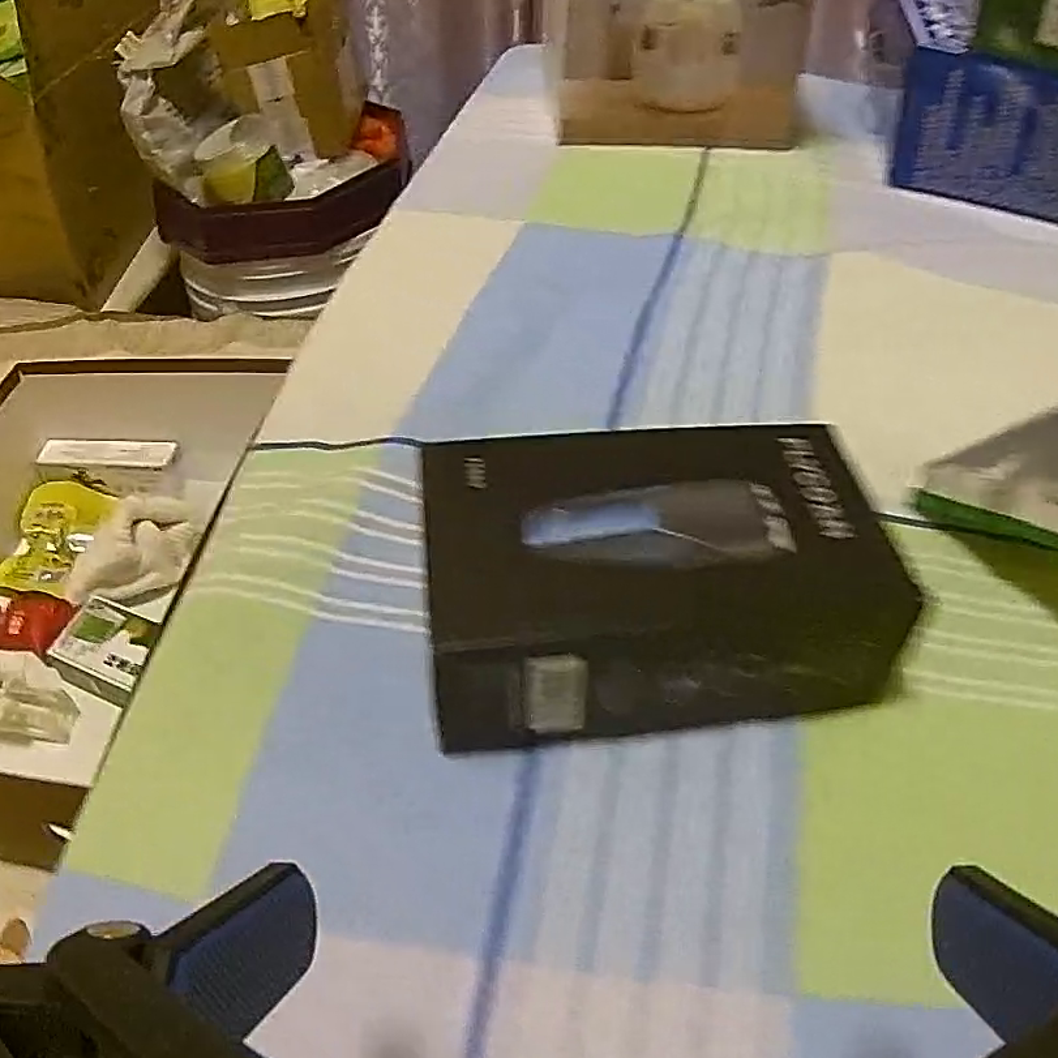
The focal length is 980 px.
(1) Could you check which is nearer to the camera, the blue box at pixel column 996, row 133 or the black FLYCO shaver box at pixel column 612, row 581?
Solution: The black FLYCO shaver box.
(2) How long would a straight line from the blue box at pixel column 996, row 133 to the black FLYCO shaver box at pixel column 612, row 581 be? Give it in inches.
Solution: 15.2 in.
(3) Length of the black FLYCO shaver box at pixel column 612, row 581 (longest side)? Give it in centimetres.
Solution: 12.1 cm.
